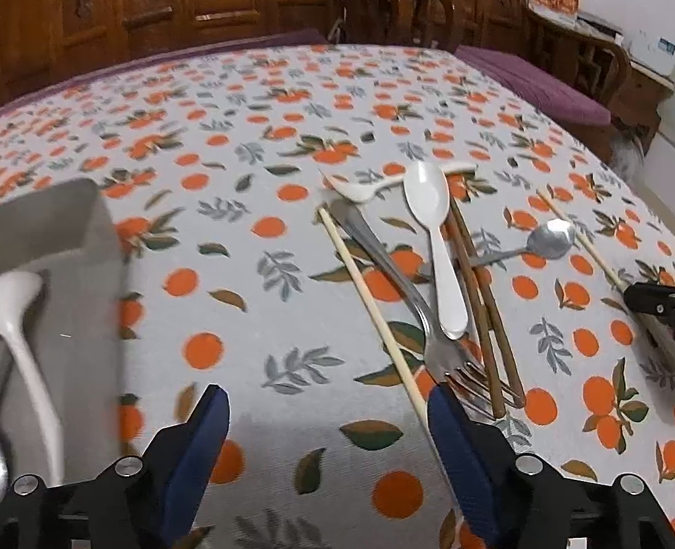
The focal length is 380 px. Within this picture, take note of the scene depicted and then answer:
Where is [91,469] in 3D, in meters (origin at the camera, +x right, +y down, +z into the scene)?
(-0.088, 0.068, 0.101)

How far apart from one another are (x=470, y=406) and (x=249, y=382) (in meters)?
0.105

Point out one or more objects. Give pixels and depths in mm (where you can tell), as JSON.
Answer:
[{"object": "metal fork", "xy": [390, 275], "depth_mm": 214}, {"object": "white plastic spoon", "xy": [437, 244], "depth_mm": 224}, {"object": "white ladle", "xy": [16, 320], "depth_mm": 155}, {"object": "metal tray", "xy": [83, 244]}, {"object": "small white fork", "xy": [361, 189], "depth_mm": 272}]

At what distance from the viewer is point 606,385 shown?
0.573 feet

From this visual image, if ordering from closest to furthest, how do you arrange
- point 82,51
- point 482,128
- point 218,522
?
point 218,522
point 482,128
point 82,51

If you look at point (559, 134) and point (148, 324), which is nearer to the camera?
point (148, 324)

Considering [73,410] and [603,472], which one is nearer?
[73,410]

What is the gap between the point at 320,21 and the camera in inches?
40.97

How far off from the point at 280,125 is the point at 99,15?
3.538ft

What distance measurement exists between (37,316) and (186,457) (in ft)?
0.586

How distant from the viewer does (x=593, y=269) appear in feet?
0.787

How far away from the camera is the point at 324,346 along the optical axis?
0.184 metres

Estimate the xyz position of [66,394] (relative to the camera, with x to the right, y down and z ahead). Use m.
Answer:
(-0.093, 0.040, 0.101)

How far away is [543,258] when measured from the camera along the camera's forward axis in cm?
24.2

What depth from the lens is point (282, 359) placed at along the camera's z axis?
17.8cm

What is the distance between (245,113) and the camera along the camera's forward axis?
14.16 inches

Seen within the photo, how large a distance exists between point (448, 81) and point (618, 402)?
0.481 metres

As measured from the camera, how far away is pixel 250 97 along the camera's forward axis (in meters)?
0.394
